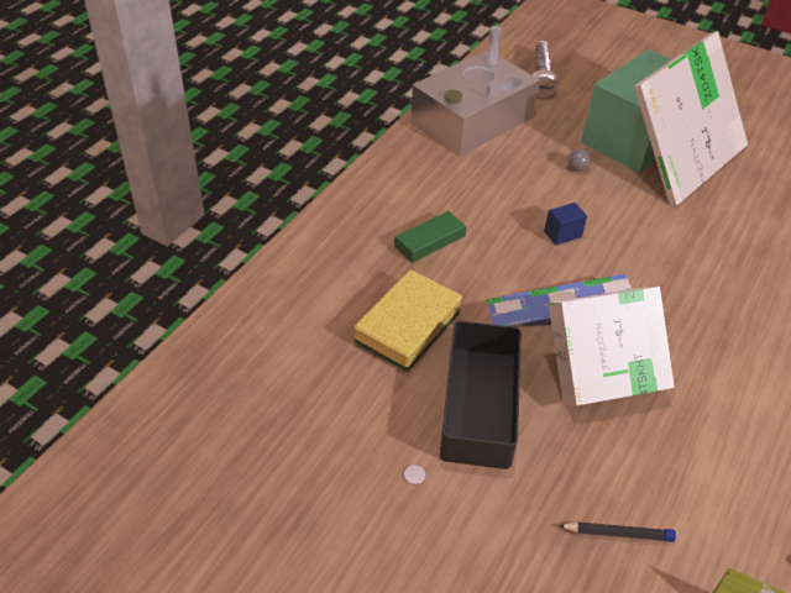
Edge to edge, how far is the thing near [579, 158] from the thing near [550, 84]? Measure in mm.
138 mm.
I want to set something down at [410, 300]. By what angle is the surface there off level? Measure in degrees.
0°.
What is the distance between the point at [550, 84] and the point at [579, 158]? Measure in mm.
163 mm.
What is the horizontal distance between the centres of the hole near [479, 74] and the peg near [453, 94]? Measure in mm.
68 mm.
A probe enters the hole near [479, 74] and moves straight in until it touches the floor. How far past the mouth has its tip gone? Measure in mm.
3 mm.
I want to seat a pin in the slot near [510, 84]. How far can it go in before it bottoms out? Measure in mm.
9 mm.
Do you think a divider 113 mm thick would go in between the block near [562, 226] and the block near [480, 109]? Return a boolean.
True
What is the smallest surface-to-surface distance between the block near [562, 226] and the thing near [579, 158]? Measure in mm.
93 mm.
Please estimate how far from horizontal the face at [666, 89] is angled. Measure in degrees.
55°.
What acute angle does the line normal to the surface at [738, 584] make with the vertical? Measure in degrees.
64°.
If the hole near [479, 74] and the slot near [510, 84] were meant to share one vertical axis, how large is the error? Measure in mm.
43 mm.
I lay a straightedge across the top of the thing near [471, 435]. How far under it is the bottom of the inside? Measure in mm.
36 mm.
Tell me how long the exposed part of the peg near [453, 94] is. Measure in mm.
6 mm.
